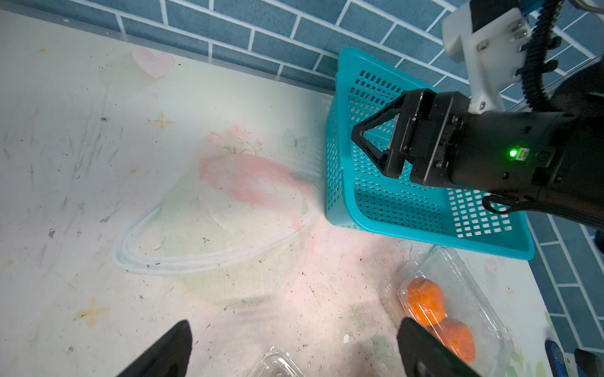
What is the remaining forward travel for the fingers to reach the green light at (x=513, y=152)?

6.8 cm

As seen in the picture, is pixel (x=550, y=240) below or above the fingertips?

above

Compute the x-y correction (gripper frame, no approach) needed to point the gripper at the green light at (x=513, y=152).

13.6 cm right, 5.5 cm up

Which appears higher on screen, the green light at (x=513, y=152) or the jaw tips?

the green light at (x=513, y=152)

